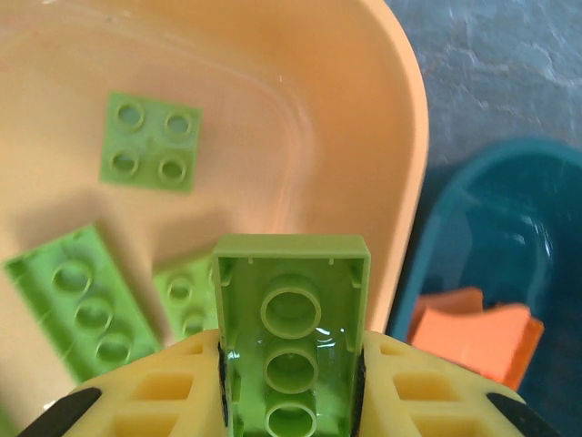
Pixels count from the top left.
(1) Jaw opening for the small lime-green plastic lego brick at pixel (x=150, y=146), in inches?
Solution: 1.2
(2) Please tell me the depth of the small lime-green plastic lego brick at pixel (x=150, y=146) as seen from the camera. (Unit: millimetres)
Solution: 127
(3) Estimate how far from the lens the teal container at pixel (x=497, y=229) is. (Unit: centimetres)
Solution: 20.9
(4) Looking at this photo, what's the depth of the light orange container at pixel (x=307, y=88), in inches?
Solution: 5.7
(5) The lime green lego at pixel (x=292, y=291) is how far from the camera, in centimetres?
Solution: 7.3
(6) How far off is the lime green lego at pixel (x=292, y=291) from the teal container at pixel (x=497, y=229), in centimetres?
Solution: 18.4
